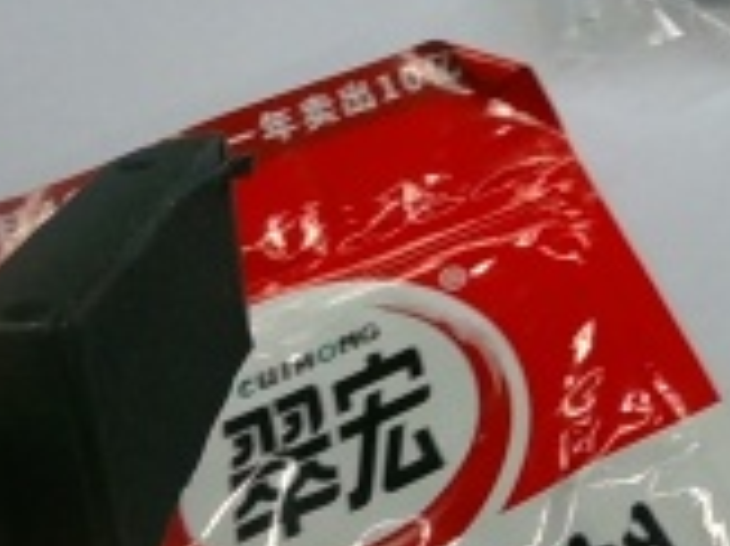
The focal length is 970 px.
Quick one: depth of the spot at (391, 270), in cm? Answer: It's roughly 20.6 centimetres from the lens.
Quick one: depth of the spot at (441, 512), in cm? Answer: It's roughly 18.5 centimetres from the lens.
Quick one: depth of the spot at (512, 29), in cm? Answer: It's roughly 26.1 centimetres from the lens.
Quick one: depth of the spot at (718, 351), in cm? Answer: It's roughly 20.7 centimetres from the lens.
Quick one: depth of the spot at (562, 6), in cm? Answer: It's roughly 25.7 centimetres from the lens.
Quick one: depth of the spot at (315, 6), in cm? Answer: It's roughly 27.3 centimetres from the lens.
